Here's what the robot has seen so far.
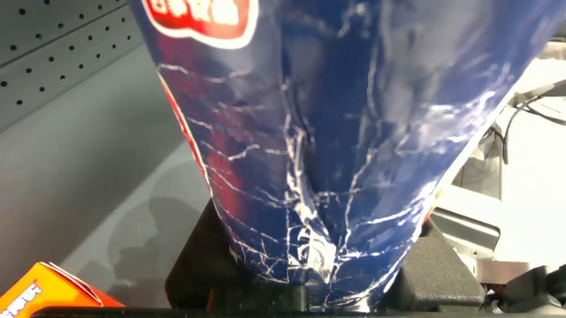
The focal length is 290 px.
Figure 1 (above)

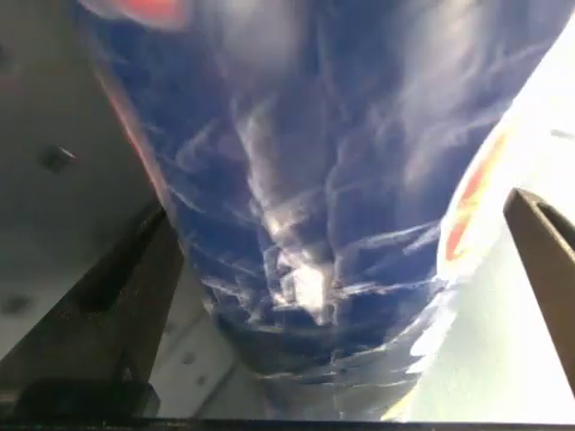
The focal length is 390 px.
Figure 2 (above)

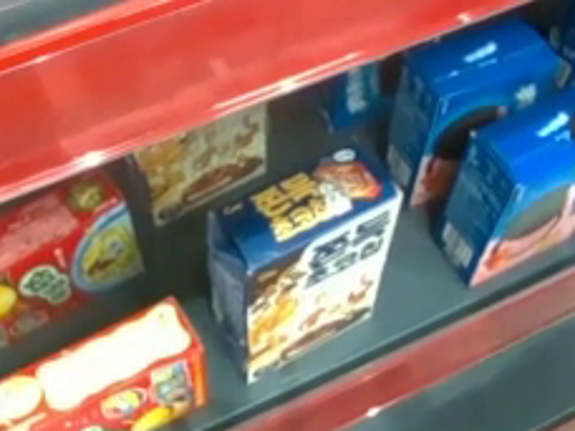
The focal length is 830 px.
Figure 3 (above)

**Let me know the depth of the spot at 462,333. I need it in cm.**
57.1 cm.

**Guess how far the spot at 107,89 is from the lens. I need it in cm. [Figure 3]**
20.2 cm.

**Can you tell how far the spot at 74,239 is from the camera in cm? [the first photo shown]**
23.2 cm.

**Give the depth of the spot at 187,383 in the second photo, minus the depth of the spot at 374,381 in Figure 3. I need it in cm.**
-39.3 cm.

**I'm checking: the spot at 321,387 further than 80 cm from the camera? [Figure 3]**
Nope.

